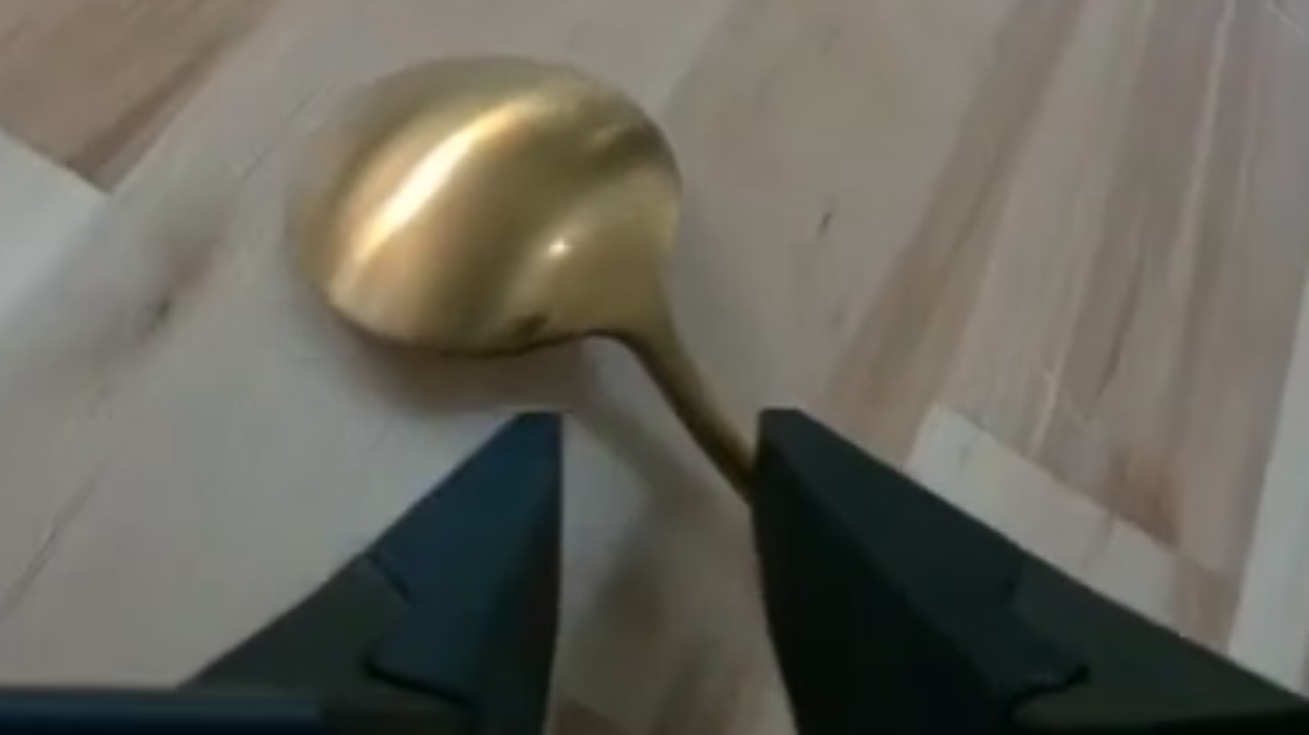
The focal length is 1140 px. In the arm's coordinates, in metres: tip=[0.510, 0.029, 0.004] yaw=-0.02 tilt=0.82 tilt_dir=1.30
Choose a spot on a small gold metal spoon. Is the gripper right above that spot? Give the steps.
Small gold metal spoon: at (488, 176)
Spot straight below the gripper: (641, 493)
Error right in the picture ≈ -0.021 m
Error up in the picture ≈ 0.027 m
Picture right, in the arm's axes = (cos(yaw), sin(yaw)) = (cos(-0.02), sin(-0.02)) = (1.000, -0.020)
Picture up, in the arm's axes = (-sin(yaw), cos(yaw)) = (0.020, 1.000)
Move = error right × picture right + error up × picture up = -0.021 × (1.000, -0.020) + 0.027 × (0.020, 1.000) = (-0.020, 0.027) m
New position = tip + move = (0.510, 0.029) + (-0.020, 0.027) = (0.490, 0.056) m
Length of the move = √((-0.020)² + 0.027²) = 0.034 m
Lined up (within 0.02 m)? 0.034 ≥ 0.02, so no
